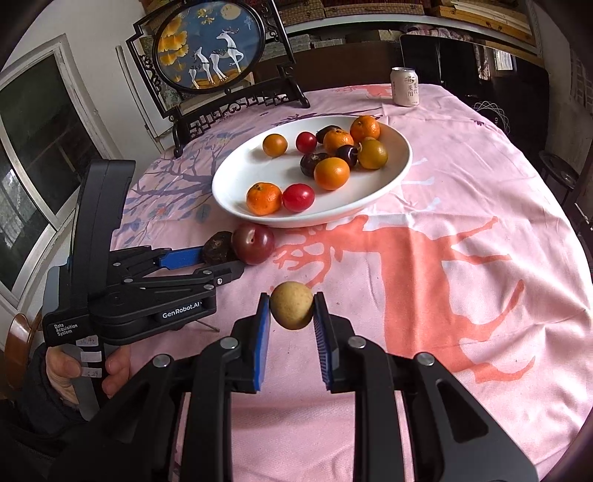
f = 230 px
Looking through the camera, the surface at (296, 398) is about 128 millimetres away.
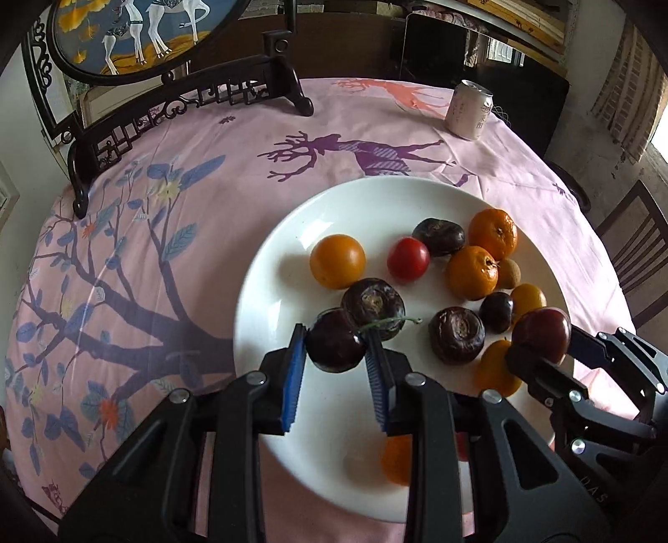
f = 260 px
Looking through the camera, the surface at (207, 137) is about 299 millimetres away.
